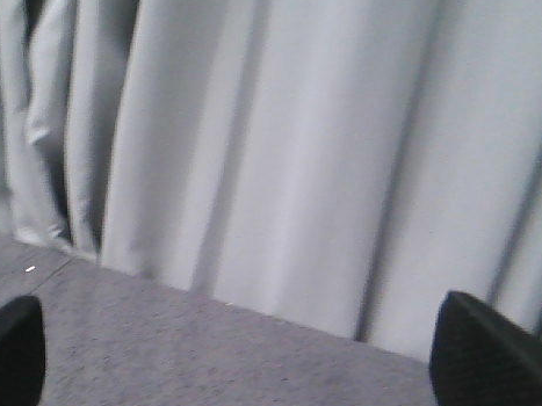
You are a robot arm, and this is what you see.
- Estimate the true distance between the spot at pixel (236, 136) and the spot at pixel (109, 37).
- The distance from the spot at pixel (236, 136) to the spot at pixel (109, 37) is 15.5 cm.
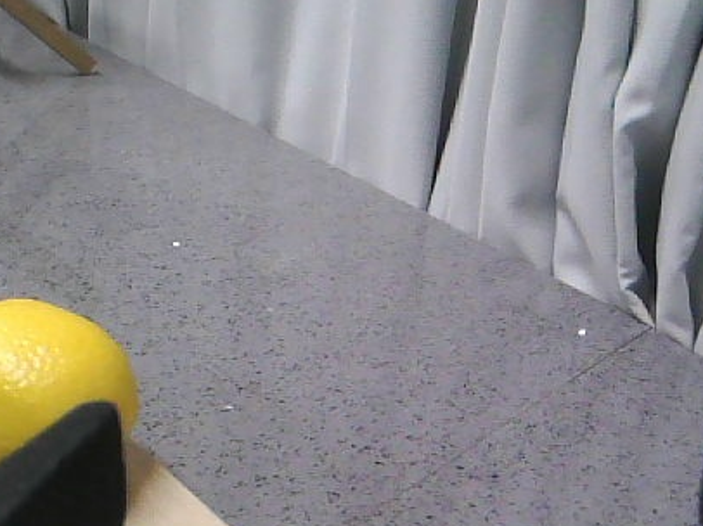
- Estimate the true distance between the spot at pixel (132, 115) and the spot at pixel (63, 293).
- The distance from the spot at pixel (132, 115) to the spot at pixel (63, 293) is 31.1 cm.
